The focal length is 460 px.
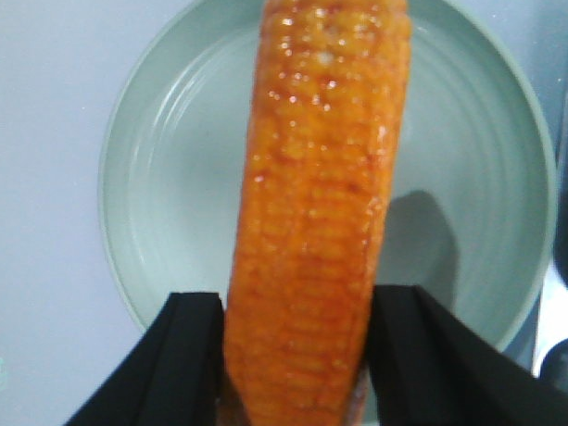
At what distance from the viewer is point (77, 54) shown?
10.01 inches

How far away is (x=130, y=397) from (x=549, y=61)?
194 millimetres

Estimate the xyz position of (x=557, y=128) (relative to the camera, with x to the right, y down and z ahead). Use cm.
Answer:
(10.1, -3.1, 16.9)

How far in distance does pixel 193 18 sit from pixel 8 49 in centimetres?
13.8

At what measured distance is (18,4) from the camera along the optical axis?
0.27 meters

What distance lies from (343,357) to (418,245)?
11.3 centimetres

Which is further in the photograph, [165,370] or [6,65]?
[6,65]

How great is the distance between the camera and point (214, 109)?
222mm

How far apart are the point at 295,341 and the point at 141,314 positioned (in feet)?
0.48

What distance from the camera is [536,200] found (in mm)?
168

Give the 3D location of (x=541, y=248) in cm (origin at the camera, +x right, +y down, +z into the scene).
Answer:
(9.2, 1.3, 16.4)

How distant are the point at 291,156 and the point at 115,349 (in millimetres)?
209

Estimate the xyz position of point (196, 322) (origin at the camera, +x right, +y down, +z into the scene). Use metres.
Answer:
(-0.018, 0.023, 0.096)

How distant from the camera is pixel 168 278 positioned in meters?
0.23

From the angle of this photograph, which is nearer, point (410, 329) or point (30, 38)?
point (410, 329)

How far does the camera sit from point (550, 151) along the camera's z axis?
0.531 ft

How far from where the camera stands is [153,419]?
7.4 centimetres

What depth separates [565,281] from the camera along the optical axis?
163 mm

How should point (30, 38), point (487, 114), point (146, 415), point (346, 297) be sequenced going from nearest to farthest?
point (146, 415) → point (346, 297) → point (487, 114) → point (30, 38)

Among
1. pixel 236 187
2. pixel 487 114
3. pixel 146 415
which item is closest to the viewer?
pixel 146 415

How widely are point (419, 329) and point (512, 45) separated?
14.7 centimetres

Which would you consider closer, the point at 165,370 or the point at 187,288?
the point at 165,370

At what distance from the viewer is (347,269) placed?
0.309 feet
